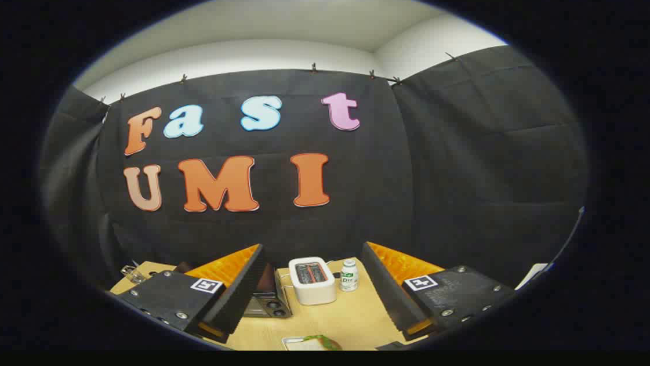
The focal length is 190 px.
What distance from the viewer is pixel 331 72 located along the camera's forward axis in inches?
33.55

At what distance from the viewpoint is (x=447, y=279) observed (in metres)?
0.07

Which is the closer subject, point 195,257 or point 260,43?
point 195,257

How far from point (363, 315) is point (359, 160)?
0.74 meters

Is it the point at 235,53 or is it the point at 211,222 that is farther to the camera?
the point at 235,53

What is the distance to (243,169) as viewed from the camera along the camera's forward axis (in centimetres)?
73.0

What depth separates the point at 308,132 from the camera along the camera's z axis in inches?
31.84

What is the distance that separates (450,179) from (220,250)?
1.11 metres

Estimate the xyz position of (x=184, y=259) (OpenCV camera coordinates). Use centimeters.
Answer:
(-65.3, 41.9, 63.9)

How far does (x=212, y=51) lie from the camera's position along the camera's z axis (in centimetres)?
100.7

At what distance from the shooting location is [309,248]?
80.7cm

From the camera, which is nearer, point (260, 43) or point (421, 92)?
point (421, 92)

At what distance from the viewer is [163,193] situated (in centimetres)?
62.4

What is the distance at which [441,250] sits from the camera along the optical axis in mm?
797

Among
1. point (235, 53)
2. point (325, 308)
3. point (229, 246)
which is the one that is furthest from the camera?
point (235, 53)

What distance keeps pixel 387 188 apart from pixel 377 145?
0.25 meters

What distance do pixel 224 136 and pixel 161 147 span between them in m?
0.34

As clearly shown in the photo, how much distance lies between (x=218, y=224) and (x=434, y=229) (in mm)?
1038

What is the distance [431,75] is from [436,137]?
0.39 metres

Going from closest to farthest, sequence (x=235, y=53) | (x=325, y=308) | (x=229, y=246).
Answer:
(x=325, y=308)
(x=229, y=246)
(x=235, y=53)

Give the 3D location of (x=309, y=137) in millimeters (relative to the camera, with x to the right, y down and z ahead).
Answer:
(-65, -230, 810)

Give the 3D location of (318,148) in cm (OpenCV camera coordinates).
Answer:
(-3.0, -17.5, 81.9)

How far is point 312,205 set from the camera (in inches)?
31.97
